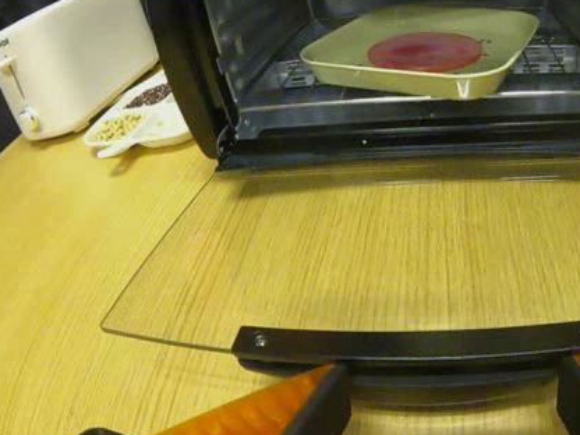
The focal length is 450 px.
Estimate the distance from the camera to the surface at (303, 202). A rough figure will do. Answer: 11 inches
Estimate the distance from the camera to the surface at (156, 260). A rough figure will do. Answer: 11 inches
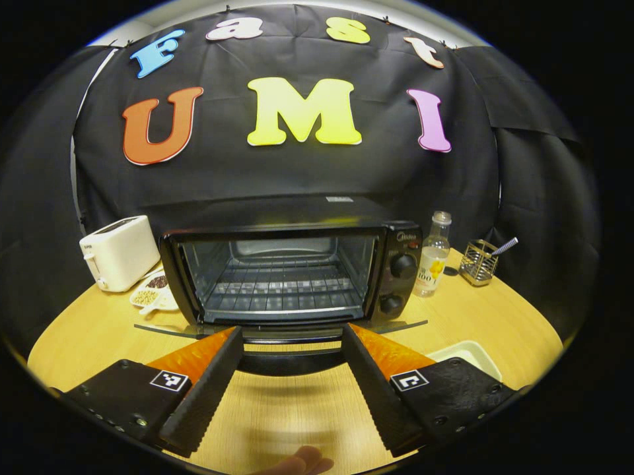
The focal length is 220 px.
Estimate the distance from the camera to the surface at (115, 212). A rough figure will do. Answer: 18 inches
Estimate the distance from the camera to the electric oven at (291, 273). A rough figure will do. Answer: 16 inches
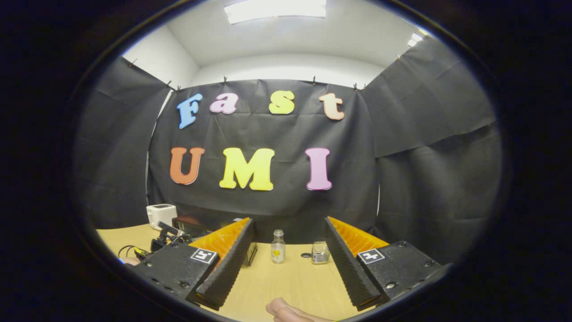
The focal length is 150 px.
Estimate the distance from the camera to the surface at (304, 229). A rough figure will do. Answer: 33 inches
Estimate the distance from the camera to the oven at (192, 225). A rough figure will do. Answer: 18 inches
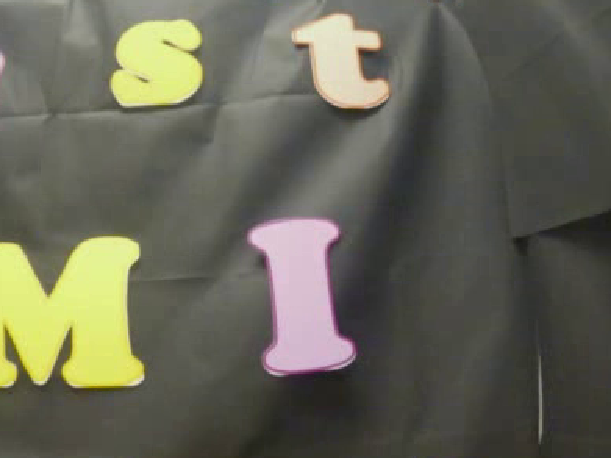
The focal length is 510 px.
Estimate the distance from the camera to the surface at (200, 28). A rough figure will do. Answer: 41 inches
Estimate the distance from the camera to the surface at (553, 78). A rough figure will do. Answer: 34 inches
